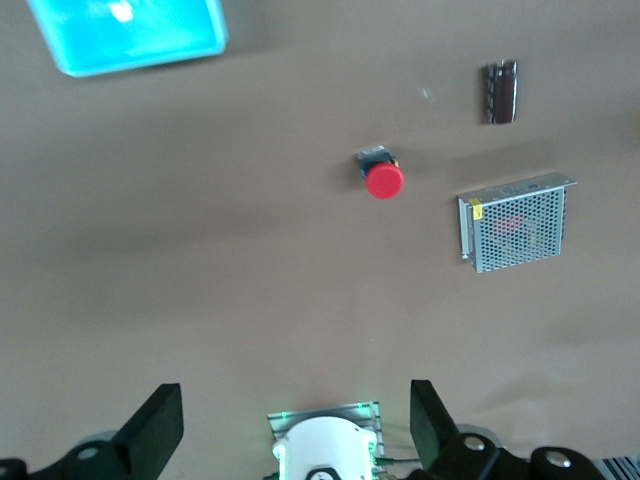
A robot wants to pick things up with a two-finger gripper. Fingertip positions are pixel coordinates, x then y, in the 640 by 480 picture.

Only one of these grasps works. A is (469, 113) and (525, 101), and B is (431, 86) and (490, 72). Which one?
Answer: A

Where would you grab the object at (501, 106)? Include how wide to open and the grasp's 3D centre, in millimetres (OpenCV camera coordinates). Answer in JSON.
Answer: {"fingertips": [[477, 95], [518, 88]], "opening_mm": 46, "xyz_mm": [192, -168, 424]}

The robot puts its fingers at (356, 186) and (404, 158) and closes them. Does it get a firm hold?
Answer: Yes

